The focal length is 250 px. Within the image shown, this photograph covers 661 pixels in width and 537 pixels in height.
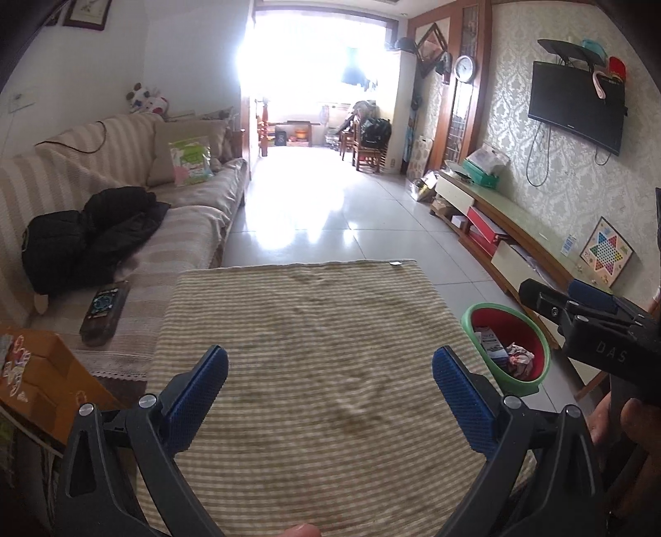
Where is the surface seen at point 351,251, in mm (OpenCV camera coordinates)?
(115, -153, 1435)

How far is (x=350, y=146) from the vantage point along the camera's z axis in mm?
3147

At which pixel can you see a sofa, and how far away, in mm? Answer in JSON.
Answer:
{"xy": [180, 233], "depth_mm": 713}

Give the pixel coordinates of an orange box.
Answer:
[46,380]

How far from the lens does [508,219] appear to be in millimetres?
1158

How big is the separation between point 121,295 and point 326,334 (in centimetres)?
48.6

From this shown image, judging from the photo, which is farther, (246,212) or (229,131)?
(246,212)

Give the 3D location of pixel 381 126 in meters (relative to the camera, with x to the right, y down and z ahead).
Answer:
(0.590, -1.795, 2.574)

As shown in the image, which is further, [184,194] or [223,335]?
[184,194]

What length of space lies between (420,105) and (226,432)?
132.41 inches

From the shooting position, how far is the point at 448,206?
1.753 metres

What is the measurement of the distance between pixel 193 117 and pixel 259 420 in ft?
6.200

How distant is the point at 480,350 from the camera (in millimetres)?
388

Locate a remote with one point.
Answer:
(105, 306)

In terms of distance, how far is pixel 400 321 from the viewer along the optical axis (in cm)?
43.1

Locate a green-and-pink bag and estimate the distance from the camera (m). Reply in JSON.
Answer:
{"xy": [190, 161], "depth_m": 1.122}

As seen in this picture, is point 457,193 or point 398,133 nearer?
point 457,193

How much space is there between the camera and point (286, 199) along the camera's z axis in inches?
77.40

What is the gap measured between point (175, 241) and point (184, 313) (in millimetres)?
397

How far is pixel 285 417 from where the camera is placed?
0.917 ft

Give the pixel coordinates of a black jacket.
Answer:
(91, 231)

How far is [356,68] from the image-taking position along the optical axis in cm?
281.2

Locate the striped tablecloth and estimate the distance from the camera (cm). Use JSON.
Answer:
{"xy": [306, 331], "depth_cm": 39.7}
